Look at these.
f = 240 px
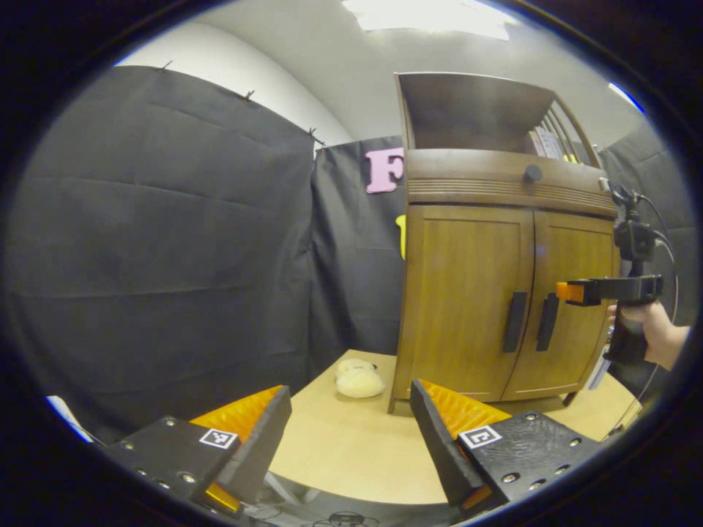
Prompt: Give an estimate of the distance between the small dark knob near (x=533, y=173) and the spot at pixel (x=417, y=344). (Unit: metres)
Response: 0.595

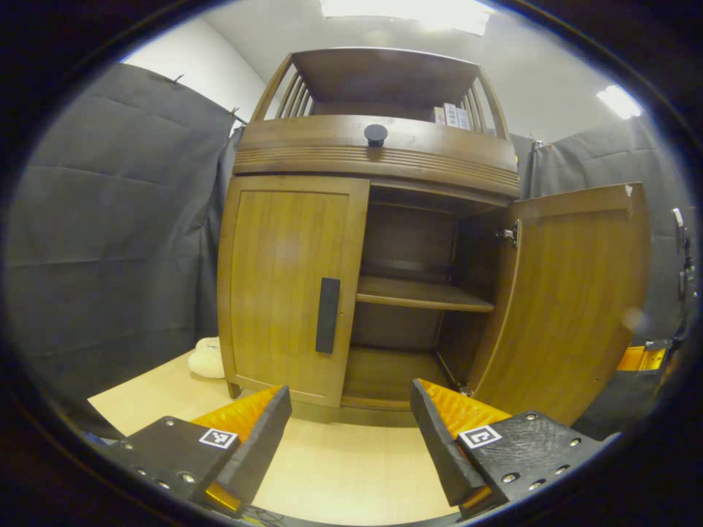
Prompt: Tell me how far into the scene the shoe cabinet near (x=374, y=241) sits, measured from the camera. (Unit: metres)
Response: 0.801

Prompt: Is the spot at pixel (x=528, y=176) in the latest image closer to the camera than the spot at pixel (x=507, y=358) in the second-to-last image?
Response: no

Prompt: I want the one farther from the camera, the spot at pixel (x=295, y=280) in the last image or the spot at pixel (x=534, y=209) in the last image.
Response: spot at pixel (x=295, y=280) in the last image

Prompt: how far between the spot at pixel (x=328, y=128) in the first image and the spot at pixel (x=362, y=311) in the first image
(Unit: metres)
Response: 2.297

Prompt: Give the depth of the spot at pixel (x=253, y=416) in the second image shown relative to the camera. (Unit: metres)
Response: 0.098

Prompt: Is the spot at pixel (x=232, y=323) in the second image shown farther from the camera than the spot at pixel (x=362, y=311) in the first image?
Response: no

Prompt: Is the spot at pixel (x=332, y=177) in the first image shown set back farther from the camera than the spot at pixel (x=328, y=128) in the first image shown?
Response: no

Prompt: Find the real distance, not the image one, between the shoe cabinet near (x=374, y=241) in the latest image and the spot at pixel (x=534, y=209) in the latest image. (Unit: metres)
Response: 0.546

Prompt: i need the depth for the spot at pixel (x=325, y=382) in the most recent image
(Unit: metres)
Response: 0.475

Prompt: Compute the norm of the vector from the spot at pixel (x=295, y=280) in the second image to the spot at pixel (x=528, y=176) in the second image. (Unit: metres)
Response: 1.383

